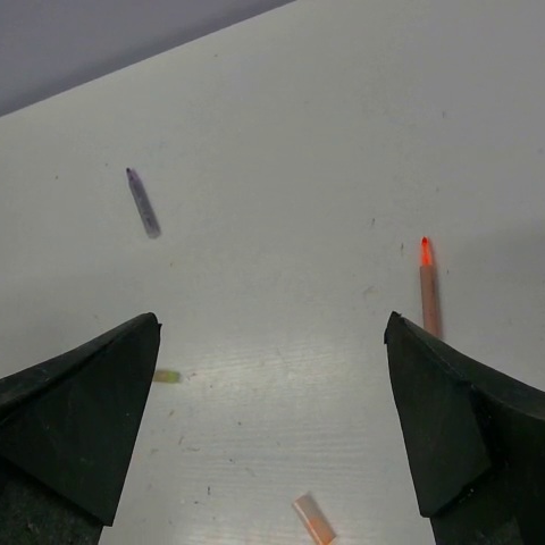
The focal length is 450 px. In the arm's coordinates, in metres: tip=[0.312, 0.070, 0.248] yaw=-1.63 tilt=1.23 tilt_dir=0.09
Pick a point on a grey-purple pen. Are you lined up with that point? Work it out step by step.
Grey-purple pen: at (144, 207)
Where the gripper would land if lowered straight down: (397, 380)
Gap right in the picture: about -0.263 m
Gap up in the picture: about 0.197 m
Picture right, in the arm's axes = (cos(yaw), sin(yaw)) = (cos(-1.63), sin(-1.63)) = (-0.059, -0.998)
Picture up, in the arm's axes = (-sin(yaw), cos(yaw)) = (0.998, -0.059)
Move = gap right * picture right + gap up * picture up = -0.263 * (-0.059, -0.998) + 0.197 * (0.998, -0.059) = (0.212, 0.251) m
Target = tip + move = (0.312, 0.070) + (0.212, 0.251) = (0.524, 0.321) m
Distance to move = sqrt(0.212^2 + 0.251^2) = 0.329 m
Lined up (within 0.02 m)? 0.329 >= 0.02, so no
